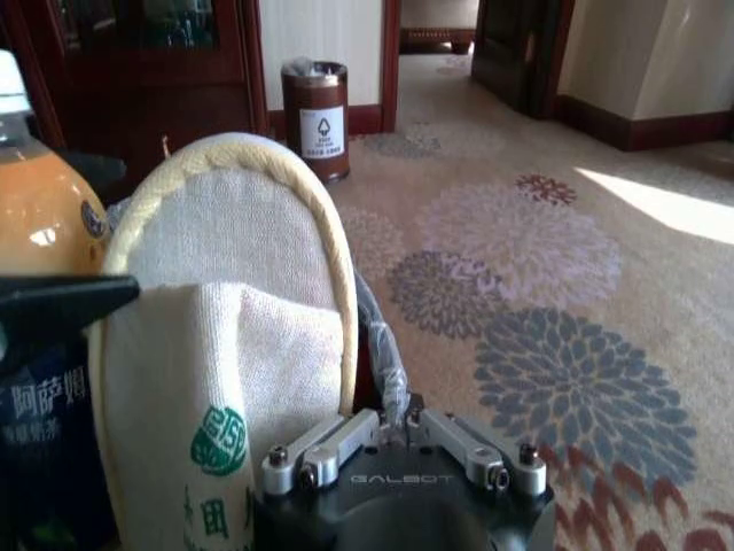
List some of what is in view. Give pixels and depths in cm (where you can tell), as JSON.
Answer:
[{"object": "dark brown round bin", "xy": [315, 114], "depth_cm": 115.5}, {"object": "white cap", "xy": [12, 87]}, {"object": "beige-white slipper", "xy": [231, 299]}]

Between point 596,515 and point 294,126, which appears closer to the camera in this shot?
point 596,515

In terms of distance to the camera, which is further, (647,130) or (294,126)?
(647,130)

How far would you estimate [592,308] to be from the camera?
832 mm

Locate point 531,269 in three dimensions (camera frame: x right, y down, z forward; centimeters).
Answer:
(40.0, -2.4, 93.4)

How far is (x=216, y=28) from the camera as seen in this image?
0.94 metres

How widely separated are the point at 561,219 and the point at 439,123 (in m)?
0.80

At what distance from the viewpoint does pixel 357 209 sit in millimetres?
1133

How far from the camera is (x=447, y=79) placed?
240.6 centimetres

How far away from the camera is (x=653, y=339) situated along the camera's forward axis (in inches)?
30.09

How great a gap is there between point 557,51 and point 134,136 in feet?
5.78

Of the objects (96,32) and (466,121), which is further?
(466,121)

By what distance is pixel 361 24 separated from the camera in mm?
1458

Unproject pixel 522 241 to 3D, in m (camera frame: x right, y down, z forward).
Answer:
(0.412, -0.083, 1.022)

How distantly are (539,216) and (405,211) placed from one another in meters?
0.41

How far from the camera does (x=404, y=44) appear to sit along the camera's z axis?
294.0 cm

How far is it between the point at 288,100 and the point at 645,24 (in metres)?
1.40

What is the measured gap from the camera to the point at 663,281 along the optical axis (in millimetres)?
907
